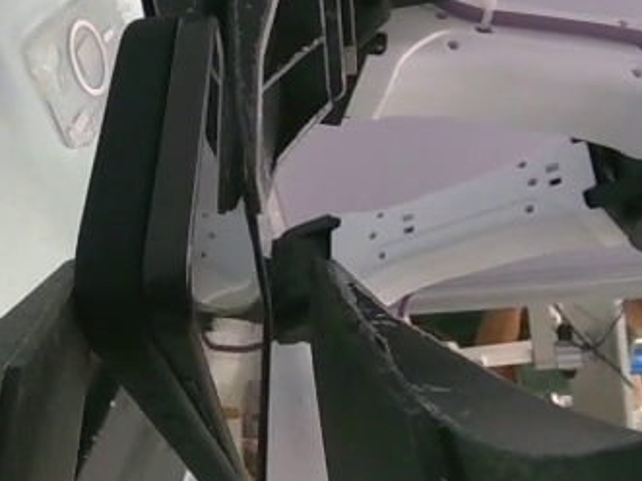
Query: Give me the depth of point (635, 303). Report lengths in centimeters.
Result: About 112.2 centimeters.
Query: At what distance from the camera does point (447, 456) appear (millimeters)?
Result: About 68 millimeters.
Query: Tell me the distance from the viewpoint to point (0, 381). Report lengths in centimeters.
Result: About 8.4 centimeters.
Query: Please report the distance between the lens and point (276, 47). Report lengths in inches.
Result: About 9.7 inches.
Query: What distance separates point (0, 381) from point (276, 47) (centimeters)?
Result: About 18.2 centimeters.
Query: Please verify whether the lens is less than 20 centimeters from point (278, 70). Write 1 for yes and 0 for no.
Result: 0
